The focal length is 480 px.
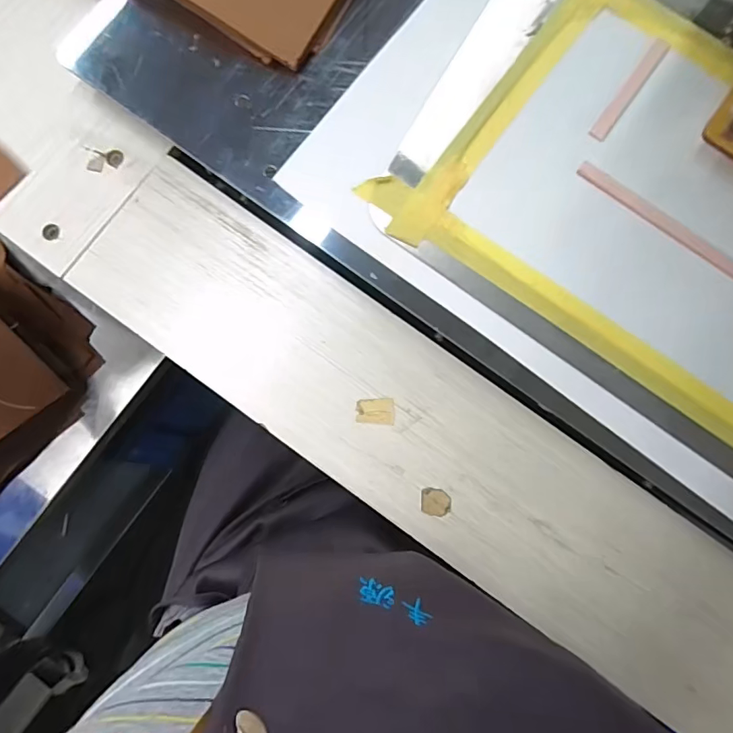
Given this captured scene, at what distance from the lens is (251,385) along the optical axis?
318 millimetres

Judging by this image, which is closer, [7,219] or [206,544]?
[7,219]

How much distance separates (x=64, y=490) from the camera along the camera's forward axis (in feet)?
1.800

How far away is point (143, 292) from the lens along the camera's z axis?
325 millimetres

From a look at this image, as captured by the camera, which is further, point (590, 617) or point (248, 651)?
point (590, 617)

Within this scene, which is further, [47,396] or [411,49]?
[47,396]

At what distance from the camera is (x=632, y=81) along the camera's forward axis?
0.328 meters

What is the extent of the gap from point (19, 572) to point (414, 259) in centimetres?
118.6

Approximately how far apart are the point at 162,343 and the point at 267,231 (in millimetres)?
105

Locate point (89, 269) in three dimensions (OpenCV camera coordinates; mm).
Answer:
(-190, -67, 328)

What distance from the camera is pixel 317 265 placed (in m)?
0.329

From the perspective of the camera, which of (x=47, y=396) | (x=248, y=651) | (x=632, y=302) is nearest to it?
(x=248, y=651)

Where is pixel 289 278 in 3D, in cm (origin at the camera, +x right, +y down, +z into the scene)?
(-5.3, -6.0, 32.7)

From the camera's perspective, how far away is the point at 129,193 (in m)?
0.336

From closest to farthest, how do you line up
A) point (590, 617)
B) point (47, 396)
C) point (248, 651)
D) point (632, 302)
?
point (248, 651) → point (590, 617) → point (632, 302) → point (47, 396)

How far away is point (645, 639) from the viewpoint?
0.992 feet

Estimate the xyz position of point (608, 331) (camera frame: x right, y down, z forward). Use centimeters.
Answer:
(15.3, -2.2, 30.2)

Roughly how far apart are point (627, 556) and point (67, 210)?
443 millimetres

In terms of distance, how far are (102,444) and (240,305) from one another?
0.360 m

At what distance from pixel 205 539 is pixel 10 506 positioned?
30.0 centimetres

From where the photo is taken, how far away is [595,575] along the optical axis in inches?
11.98

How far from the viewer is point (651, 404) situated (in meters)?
0.292

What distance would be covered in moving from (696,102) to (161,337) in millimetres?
397
